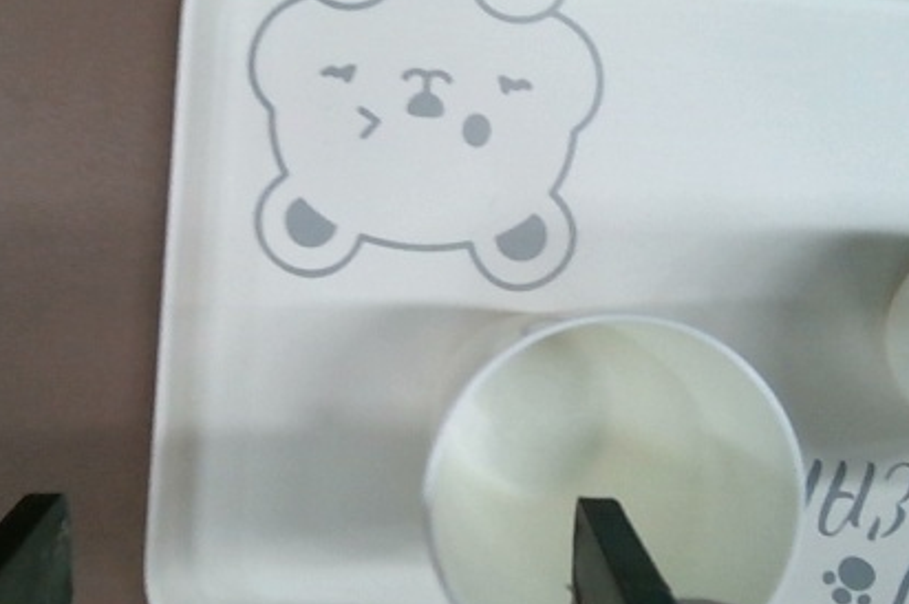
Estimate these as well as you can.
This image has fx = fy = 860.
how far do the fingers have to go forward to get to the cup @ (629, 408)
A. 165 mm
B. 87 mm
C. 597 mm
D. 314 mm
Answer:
B
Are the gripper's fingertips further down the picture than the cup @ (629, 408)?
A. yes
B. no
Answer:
A
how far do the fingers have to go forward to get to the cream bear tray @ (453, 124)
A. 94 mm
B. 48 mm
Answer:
A
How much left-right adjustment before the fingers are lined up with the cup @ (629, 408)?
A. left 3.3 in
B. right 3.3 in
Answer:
B
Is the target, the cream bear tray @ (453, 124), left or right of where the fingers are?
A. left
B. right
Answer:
B
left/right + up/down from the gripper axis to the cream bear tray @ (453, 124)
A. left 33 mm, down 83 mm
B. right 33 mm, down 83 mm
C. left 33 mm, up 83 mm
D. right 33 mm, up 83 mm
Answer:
D
